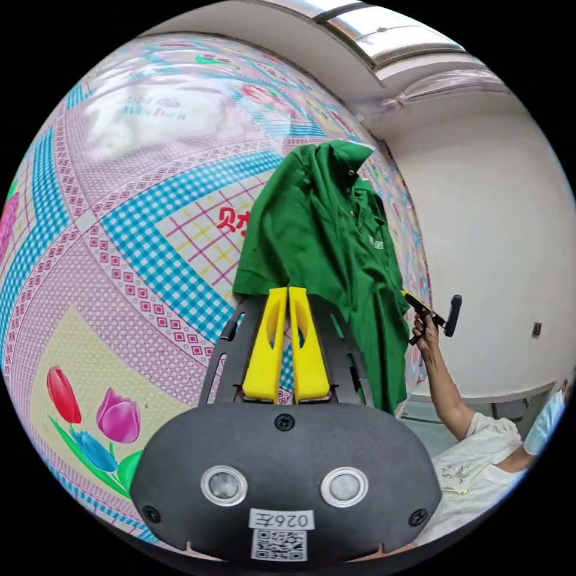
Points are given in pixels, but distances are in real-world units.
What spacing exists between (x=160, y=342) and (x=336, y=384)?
6.29 inches

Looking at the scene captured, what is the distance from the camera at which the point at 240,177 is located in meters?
0.209

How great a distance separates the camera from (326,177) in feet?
0.930

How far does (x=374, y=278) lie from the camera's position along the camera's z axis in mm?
374

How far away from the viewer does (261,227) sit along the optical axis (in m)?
0.208

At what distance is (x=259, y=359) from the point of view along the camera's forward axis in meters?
0.074

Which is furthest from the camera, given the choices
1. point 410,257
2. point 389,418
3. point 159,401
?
point 410,257

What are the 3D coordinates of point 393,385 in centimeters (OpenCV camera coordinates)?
(29.6, 26.6, 38.9)

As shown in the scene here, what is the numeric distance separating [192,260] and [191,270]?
11 mm

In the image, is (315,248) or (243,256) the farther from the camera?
(315,248)

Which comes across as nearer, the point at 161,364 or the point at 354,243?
the point at 161,364

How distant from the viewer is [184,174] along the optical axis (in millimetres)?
157

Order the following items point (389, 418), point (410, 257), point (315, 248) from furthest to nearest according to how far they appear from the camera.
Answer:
1. point (410, 257)
2. point (315, 248)
3. point (389, 418)

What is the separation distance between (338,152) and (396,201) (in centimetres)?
91.4

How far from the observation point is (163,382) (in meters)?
0.124

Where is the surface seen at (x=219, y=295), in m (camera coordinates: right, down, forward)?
(-0.078, 0.003, 0.177)

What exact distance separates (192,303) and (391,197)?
114.9cm

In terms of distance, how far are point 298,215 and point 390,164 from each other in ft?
5.712

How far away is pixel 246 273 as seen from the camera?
0.192 meters

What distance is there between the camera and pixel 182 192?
155mm

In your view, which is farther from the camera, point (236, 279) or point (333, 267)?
point (333, 267)

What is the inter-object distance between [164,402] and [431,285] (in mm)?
1692

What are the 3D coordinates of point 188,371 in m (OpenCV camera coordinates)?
(-0.104, 0.080, 0.143)
